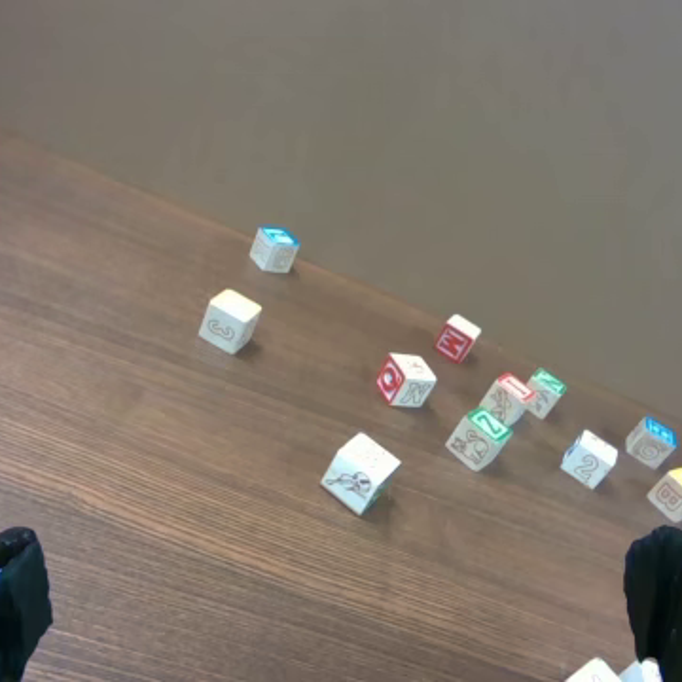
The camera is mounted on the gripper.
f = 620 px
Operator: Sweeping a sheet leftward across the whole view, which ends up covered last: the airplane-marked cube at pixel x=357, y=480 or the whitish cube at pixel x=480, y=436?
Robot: the airplane-marked cube
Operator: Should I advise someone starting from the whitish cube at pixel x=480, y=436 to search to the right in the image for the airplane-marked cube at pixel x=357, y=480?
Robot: no
